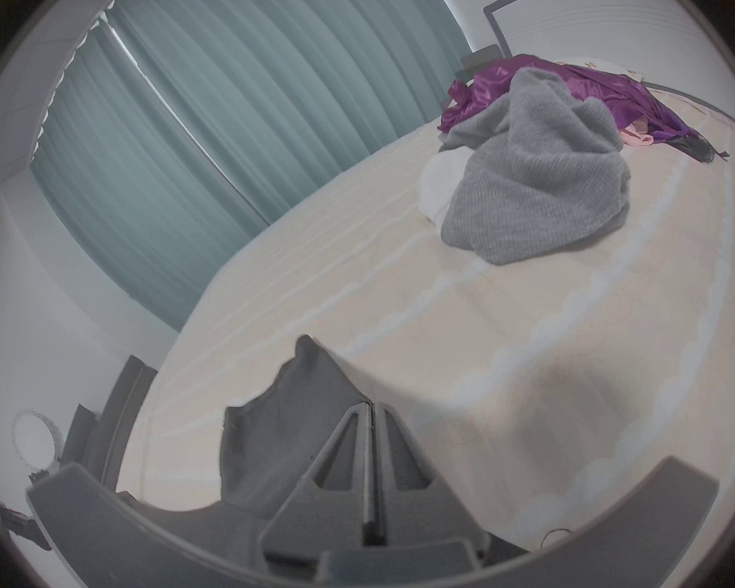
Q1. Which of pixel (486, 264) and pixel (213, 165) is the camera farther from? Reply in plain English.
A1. Pixel (213, 165).

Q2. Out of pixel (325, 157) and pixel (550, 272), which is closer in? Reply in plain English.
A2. That would be pixel (550, 272).

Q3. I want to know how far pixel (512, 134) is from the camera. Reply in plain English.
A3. Depth: 12.2 cm.

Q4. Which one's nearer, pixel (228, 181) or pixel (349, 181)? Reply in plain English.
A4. Looks like pixel (349, 181).

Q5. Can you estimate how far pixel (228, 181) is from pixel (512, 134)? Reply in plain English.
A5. Roughly 149.8 cm in a straight line.

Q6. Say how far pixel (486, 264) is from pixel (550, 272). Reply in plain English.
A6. It comes to 4.9 cm.

